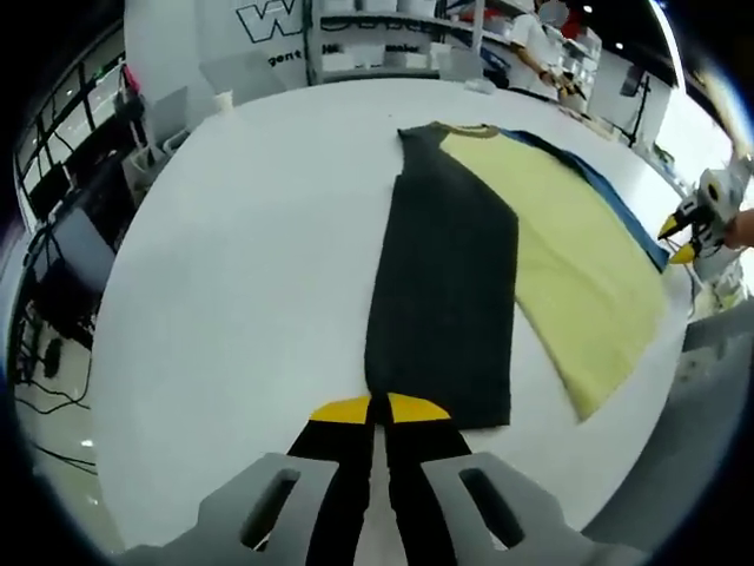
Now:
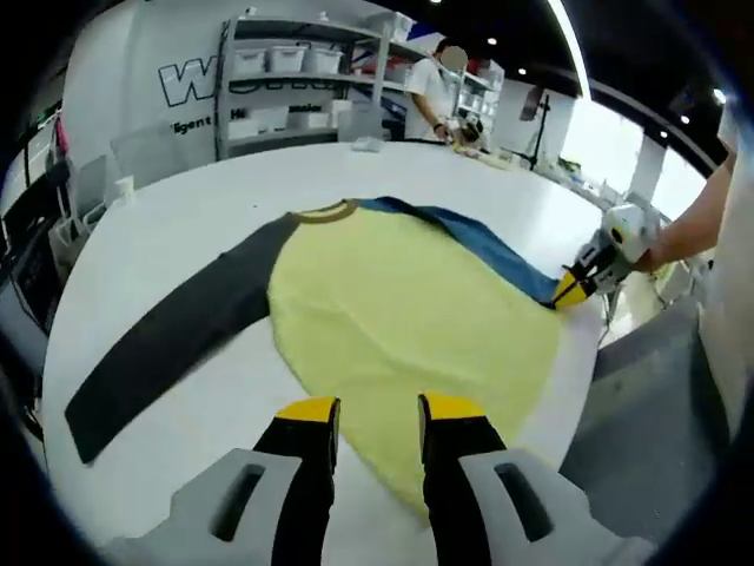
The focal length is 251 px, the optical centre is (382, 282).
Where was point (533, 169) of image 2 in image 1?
[631, 147]
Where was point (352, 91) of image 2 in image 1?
[450, 37]
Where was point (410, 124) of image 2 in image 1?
[514, 74]
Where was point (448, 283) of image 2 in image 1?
[588, 216]
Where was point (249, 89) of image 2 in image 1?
[339, 26]
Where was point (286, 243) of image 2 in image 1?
[441, 144]
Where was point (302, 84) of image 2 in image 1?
[396, 25]
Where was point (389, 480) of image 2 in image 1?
[566, 376]
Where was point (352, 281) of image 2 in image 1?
[514, 190]
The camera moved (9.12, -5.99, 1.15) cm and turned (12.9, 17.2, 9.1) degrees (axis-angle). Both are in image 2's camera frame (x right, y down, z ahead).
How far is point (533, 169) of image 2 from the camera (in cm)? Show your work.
Same point in image 1: (631, 147)
Lens distortion: too large to triangulate
Depth by eye: about 174.3 cm
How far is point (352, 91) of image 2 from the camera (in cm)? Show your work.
Same point in image 1: (450, 37)
Lens distortion: too large to triangulate
Depth by eye: about 235.3 cm
